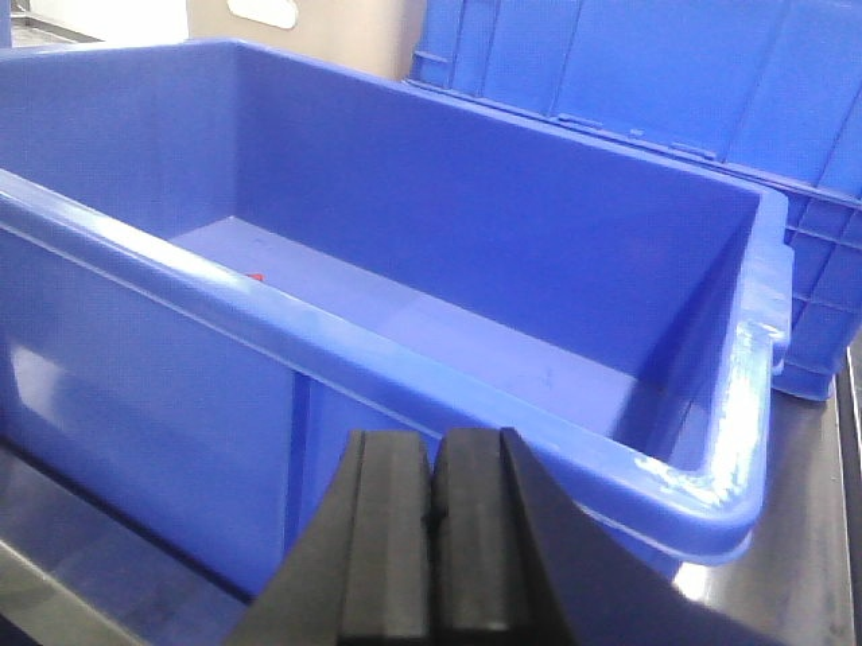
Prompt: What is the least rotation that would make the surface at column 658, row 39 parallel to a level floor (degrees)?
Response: 88°

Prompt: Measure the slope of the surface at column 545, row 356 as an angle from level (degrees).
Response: 2°

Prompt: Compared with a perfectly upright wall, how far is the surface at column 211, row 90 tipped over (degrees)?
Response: 3°

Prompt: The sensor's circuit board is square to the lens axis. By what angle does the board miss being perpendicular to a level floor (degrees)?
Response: 30°

